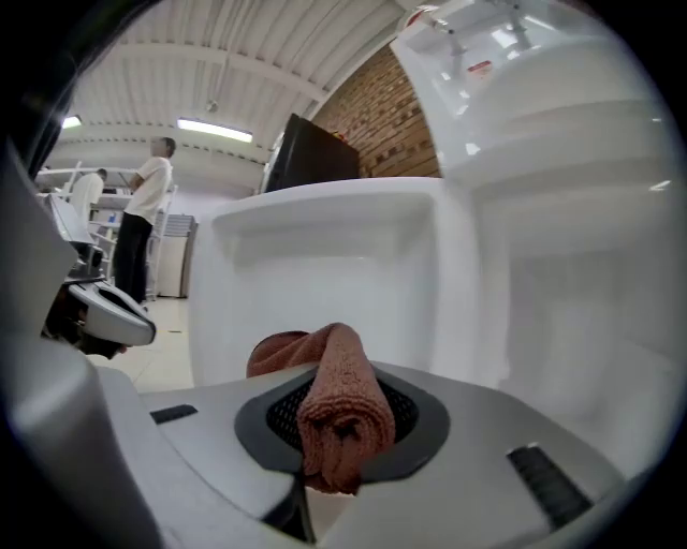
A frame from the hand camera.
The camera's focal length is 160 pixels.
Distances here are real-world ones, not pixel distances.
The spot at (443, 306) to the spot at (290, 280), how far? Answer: Estimated: 15.1 centimeters.
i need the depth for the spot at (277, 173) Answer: That's 47.9 centimeters.
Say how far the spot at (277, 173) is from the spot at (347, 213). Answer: About 49.3 centimeters, straight-line.
